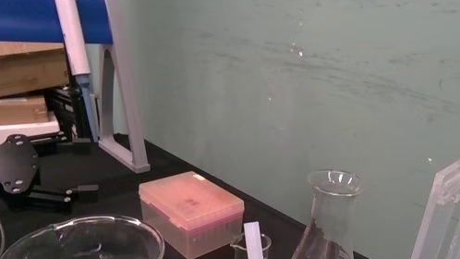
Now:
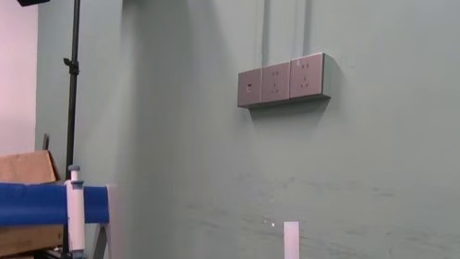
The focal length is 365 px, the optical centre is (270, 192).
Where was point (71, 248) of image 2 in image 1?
[74, 72]
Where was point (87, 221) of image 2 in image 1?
[87, 41]
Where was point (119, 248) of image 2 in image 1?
[129, 75]
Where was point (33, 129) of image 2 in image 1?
out of view
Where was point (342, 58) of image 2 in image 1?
out of view
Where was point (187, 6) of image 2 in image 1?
out of view
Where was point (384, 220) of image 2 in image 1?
[439, 45]
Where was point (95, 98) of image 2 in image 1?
out of view
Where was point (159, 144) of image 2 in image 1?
out of view
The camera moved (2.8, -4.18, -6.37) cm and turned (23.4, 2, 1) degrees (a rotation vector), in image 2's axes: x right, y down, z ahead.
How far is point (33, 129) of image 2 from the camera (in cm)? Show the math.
Match in image 1: out of view, so can't triangulate
Depth ≈ 239.9 cm
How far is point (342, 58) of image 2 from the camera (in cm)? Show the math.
Match in image 1: out of view, so can't triangulate
Depth ≈ 75.2 cm
